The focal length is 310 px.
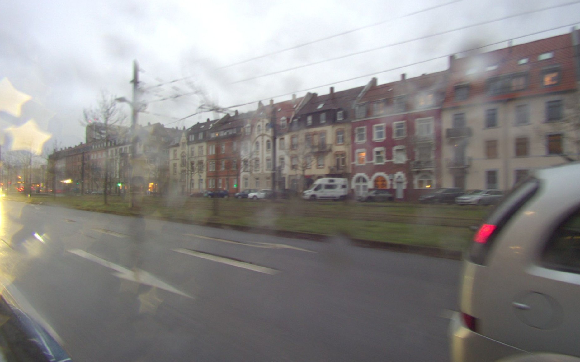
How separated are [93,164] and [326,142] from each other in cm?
4212

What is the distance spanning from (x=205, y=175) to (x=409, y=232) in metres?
62.8

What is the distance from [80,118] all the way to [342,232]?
20.5 meters

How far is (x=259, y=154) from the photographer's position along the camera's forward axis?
186 ft

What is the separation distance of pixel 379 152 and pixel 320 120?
11.0m

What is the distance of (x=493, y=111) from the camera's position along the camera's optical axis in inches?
1341

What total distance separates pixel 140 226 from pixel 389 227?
30.9 ft

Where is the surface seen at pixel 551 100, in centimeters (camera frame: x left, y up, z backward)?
(-2567, 766, -3086)

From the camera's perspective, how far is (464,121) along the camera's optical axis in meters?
35.7

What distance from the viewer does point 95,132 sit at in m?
21.1

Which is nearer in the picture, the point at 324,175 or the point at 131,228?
the point at 131,228

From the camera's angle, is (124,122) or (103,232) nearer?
(103,232)

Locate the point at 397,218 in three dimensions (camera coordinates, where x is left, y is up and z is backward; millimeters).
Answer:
(-4915, -1692, -14327)

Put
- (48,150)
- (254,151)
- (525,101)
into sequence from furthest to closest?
1. (254,151)
2. (525,101)
3. (48,150)

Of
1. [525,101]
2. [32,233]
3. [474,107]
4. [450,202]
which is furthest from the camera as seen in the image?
[474,107]

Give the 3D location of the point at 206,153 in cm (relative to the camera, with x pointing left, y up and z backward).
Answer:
(1801, 582, -6717)

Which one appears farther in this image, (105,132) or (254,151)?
(254,151)

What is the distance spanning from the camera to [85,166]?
5512 centimetres

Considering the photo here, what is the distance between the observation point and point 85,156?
55.2m

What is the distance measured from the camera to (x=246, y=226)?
10.3m

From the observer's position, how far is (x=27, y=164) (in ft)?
126

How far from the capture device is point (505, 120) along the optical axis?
3327 centimetres

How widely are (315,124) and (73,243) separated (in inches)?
1689
